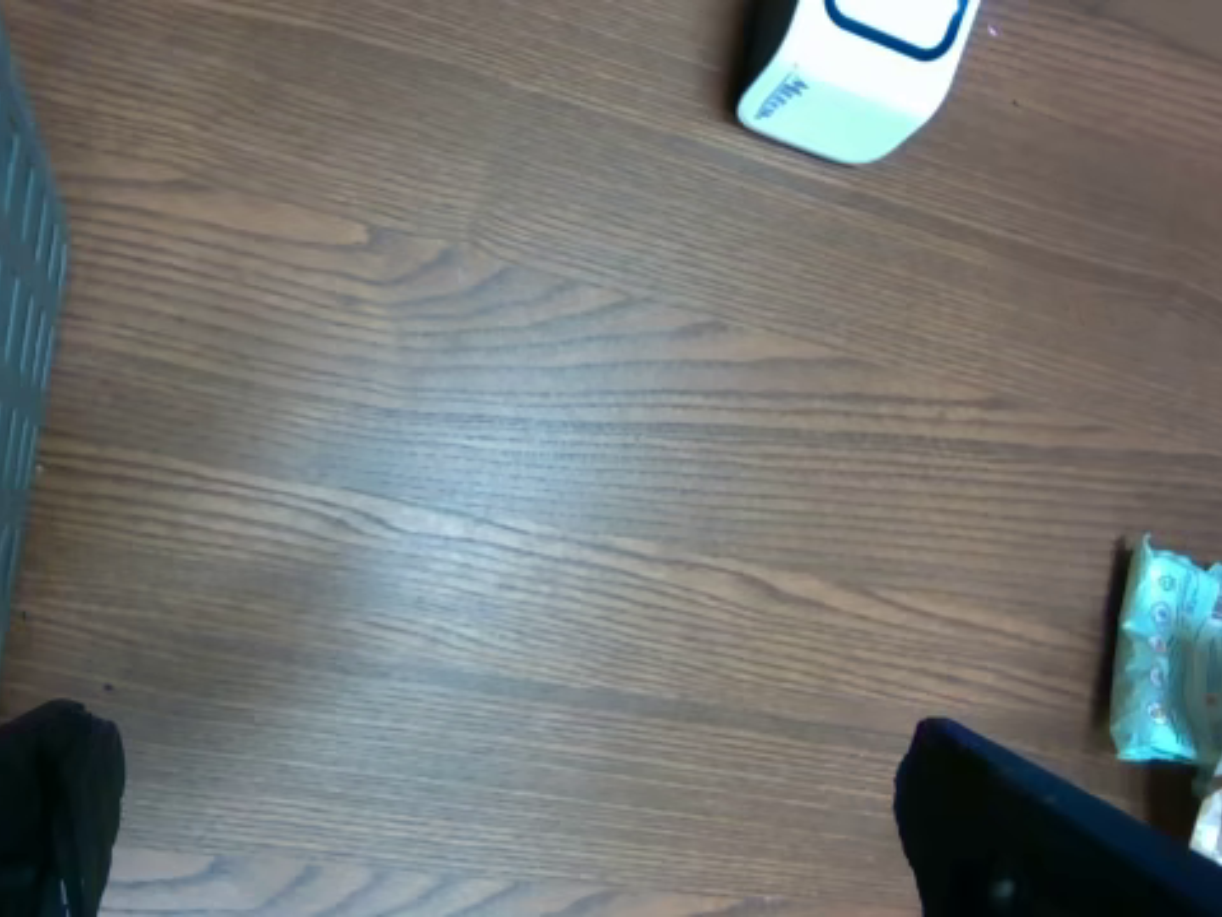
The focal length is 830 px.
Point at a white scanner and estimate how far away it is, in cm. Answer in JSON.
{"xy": [851, 59], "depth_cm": 38.1}
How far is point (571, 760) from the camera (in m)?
0.389
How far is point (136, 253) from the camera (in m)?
0.356
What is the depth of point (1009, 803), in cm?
7.7
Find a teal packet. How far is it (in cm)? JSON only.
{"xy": [1174, 696], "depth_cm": 44.8}
